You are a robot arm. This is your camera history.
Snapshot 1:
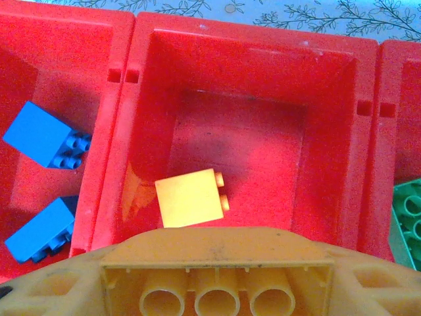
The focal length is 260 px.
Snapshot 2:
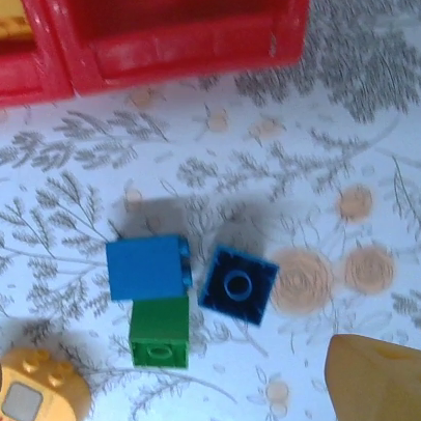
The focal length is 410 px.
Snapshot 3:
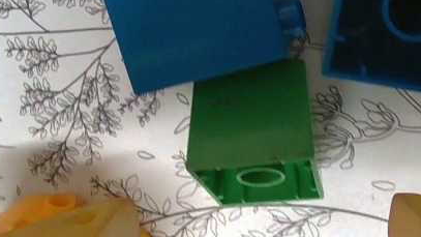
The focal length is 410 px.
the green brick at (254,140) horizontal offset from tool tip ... Left: 0.1 in
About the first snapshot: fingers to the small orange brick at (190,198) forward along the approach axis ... 2.6 in
